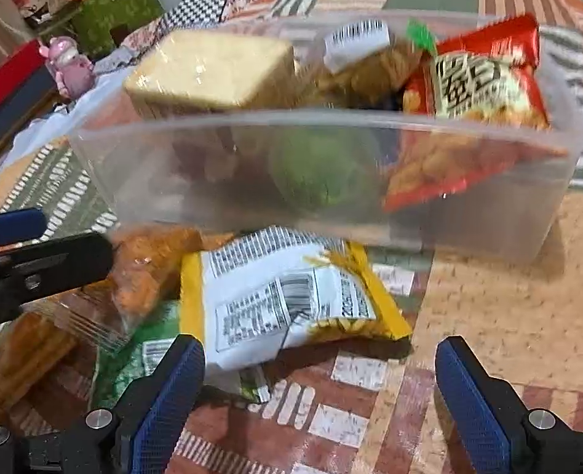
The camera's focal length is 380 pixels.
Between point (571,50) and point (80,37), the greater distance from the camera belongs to point (80,37).
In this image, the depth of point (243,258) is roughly 15.3 cm.
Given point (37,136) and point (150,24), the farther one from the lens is point (150,24).
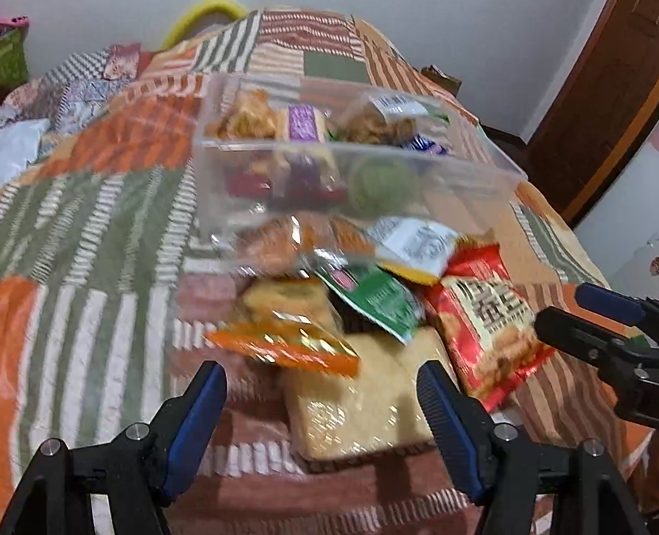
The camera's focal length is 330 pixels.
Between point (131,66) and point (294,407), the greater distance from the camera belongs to point (131,66).
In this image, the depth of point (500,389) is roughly 16.8 cm.
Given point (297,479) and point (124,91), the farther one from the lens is point (124,91).
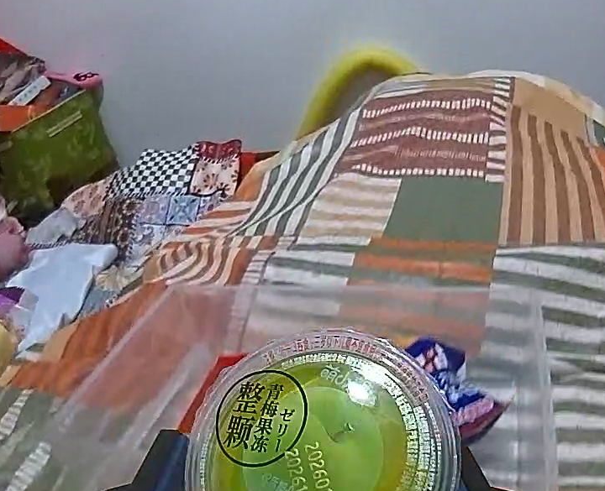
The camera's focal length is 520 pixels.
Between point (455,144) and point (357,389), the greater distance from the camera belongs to point (455,144).
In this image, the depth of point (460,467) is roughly 8.8 cm.
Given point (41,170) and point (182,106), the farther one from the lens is point (182,106).
